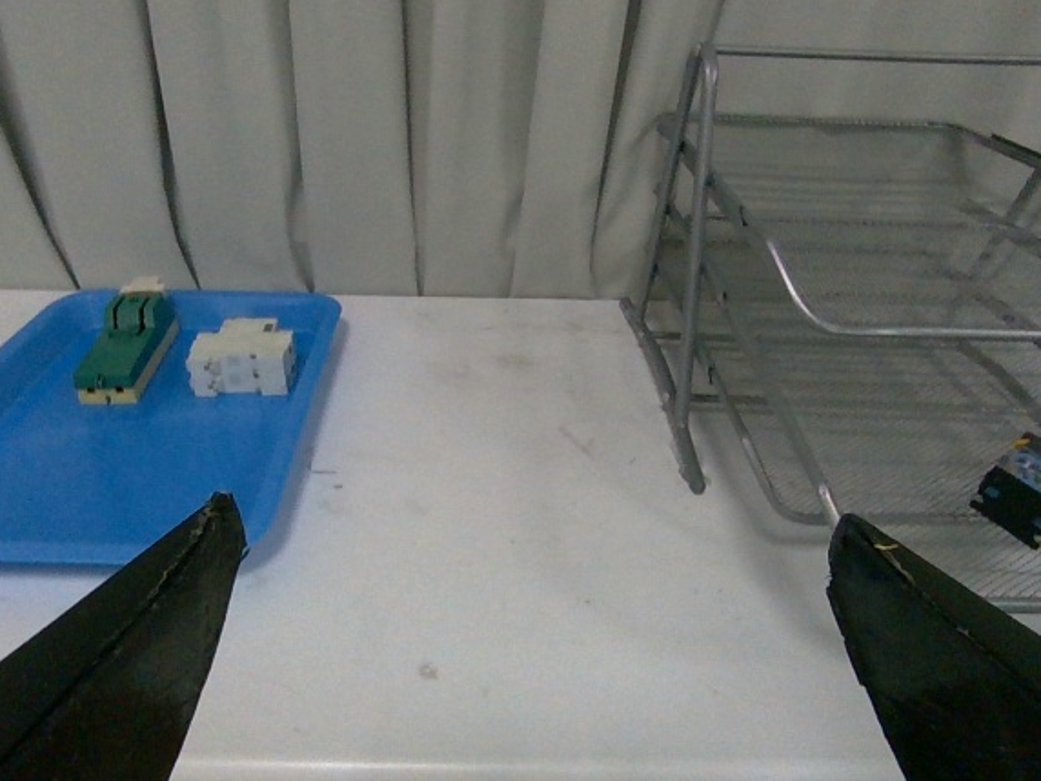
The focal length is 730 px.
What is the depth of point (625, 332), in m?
0.698
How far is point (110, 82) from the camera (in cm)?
61.3
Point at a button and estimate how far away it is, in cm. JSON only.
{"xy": [1016, 490], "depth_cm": 34.9}
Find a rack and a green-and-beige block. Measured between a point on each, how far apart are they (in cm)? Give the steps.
Rack: pixel (687, 272), depth ≈ 51.0 cm
Green-and-beige block: pixel (124, 344), depth ≈ 58.9 cm
Gap in the image plane ≈ 43.5 cm
Depth gap = 58.9 - 51.0 = 7.9 cm
Total distance = sqrt(gap in the image plane^2 + depth gap^2) = sqrt(43.5^2 + 7.9^2) = 44.2 cm
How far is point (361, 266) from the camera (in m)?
0.718
